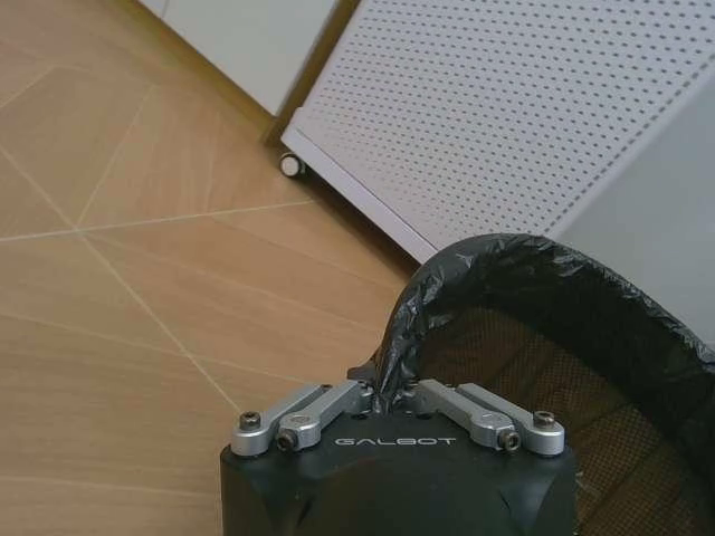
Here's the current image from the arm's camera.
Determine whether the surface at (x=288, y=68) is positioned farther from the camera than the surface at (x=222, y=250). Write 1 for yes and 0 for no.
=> 1
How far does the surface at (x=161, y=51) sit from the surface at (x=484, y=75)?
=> Approximately 0.823 meters.
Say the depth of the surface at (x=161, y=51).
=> It's about 1.097 meters away.
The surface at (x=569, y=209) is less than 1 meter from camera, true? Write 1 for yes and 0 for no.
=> 1
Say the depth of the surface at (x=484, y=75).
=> I'd estimate 0.747 meters.
